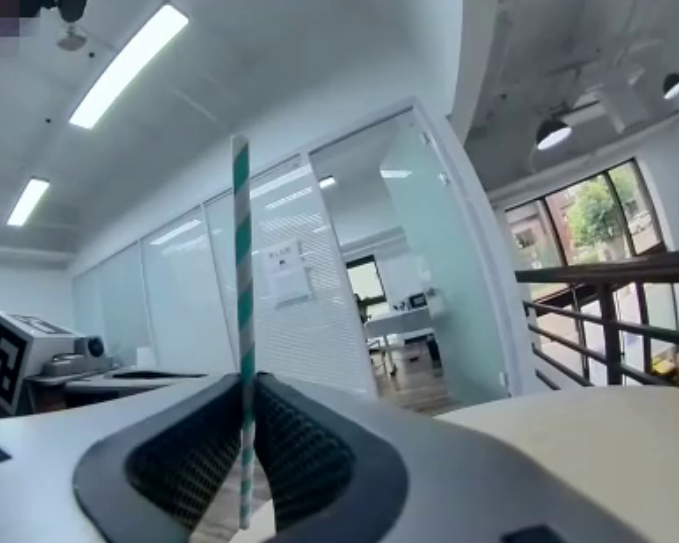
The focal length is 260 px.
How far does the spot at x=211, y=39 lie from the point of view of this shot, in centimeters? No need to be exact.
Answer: 159
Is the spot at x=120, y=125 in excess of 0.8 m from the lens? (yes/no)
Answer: Yes
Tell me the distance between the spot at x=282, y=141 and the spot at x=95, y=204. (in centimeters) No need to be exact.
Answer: 298
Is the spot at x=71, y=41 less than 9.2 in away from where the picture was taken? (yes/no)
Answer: No
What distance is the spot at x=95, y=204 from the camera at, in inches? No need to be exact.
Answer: 102
